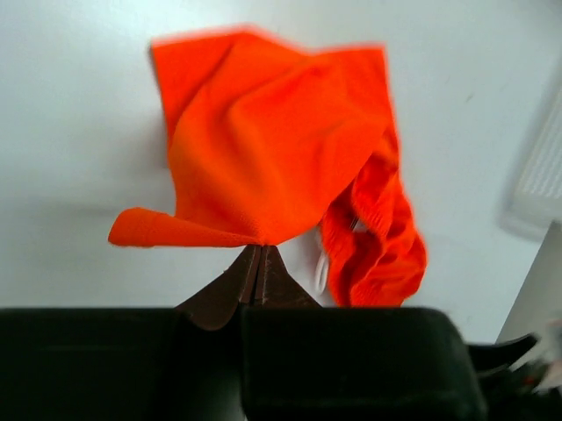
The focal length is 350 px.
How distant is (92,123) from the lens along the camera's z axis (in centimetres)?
29.3

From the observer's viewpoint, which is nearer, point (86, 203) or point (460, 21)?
point (86, 203)

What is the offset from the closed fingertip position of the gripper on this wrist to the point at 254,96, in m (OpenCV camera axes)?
(-0.014, -0.127, 0.174)

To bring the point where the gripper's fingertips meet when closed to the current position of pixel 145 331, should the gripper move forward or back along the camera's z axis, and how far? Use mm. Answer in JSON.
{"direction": "back", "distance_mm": 117}

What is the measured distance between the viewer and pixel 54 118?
0.281m

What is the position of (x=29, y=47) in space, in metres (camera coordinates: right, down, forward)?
(-0.187, -0.127, 0.260)

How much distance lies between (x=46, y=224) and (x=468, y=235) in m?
0.599

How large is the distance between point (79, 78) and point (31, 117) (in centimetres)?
4.9

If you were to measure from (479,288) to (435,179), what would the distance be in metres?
0.287

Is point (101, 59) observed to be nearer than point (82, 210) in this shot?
Yes

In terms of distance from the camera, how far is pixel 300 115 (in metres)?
0.346

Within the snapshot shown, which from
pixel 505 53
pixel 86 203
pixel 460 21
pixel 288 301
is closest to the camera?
pixel 288 301

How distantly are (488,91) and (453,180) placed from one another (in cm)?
13.4

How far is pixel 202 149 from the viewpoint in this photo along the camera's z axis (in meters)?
0.304

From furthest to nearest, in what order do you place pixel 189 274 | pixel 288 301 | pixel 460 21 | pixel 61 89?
pixel 460 21, pixel 189 274, pixel 61 89, pixel 288 301

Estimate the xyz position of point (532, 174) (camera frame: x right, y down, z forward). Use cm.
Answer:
(44.3, -6.8, 58.5)

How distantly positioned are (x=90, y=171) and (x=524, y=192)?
2.195 feet

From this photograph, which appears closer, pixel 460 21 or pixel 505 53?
pixel 460 21

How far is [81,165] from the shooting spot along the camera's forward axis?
0.299m

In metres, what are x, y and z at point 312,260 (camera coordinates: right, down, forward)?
(0.049, 0.060, 0.446)

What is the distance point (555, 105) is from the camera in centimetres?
57.1

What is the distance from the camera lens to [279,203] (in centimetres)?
29.3

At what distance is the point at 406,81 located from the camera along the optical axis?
42.2 cm

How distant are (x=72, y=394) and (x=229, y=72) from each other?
0.327 metres

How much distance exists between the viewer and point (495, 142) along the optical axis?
21.03 inches

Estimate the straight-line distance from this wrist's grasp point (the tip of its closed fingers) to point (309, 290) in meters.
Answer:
0.326

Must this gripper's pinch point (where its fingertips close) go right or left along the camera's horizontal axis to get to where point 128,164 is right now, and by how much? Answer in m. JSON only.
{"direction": "left", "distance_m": 0.129}
